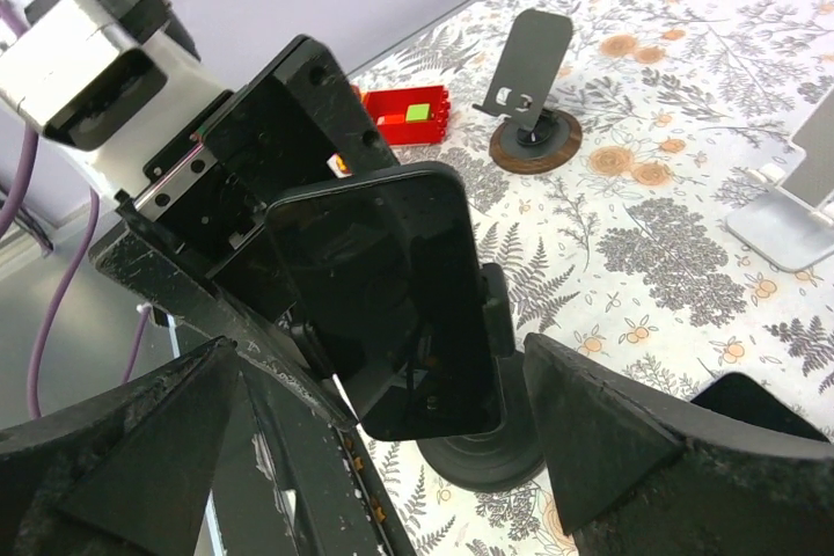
Let me know the depth of the grey holder near x=805, y=219.
(A) 1.48 m
(B) 0.38 m
(C) 0.60 m
(D) 0.94 m
B
teleop check: sideways distance from claw to the grey holder near x=805, y=219?
(A) 0.32 m left
(B) 0.32 m right
B
